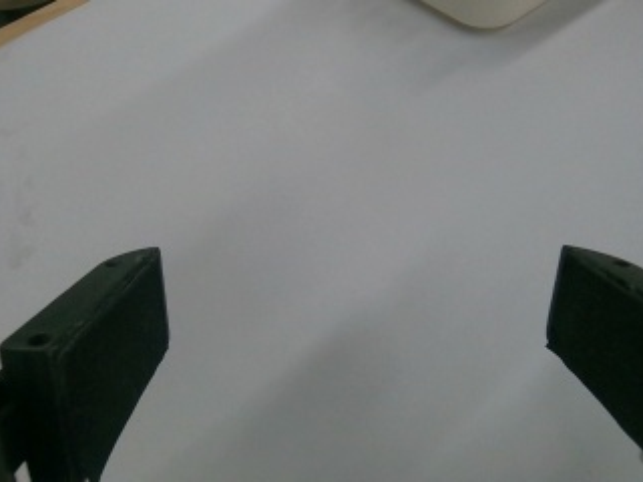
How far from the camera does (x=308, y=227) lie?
18.0 centimetres

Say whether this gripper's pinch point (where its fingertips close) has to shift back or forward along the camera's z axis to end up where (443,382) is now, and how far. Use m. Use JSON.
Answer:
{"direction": "forward", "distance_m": 0.028}

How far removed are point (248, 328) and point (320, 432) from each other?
4.5 centimetres

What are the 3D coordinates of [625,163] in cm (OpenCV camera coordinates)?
(12.2, -3.1, 17.6)

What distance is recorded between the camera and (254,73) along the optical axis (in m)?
0.24

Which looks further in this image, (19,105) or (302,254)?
(19,105)

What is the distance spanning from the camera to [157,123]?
225 millimetres

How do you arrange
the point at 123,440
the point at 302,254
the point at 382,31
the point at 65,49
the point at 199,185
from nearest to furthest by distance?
1. the point at 123,440
2. the point at 302,254
3. the point at 199,185
4. the point at 382,31
5. the point at 65,49

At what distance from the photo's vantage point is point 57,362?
6.0 cm

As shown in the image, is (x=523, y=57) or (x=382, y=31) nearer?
(x=523, y=57)

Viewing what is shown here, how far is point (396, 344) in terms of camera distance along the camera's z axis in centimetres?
15.0

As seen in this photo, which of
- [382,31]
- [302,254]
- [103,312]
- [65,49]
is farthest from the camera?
[65,49]

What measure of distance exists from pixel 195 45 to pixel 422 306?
204 millimetres

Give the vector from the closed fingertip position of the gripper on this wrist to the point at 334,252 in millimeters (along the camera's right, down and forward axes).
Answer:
(-2, -3, 58)

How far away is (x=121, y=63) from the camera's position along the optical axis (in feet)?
0.84

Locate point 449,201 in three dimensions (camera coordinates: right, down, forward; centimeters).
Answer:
(5.1, -1.6, 17.7)

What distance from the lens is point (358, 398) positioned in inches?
5.62

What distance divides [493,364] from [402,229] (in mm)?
59

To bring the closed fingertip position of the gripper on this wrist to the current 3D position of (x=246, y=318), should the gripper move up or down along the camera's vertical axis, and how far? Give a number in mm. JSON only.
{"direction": "down", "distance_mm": 21}

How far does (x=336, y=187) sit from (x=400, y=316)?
2.49 inches

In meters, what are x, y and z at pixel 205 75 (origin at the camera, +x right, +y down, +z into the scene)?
(-0.064, -0.092, 0.240)

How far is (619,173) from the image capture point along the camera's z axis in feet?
0.57

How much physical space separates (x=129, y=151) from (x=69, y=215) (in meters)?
0.04

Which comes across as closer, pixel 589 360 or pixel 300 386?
pixel 589 360

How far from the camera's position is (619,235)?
0.16 metres

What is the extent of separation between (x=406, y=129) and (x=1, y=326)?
192 mm

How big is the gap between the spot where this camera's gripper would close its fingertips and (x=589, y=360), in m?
0.06
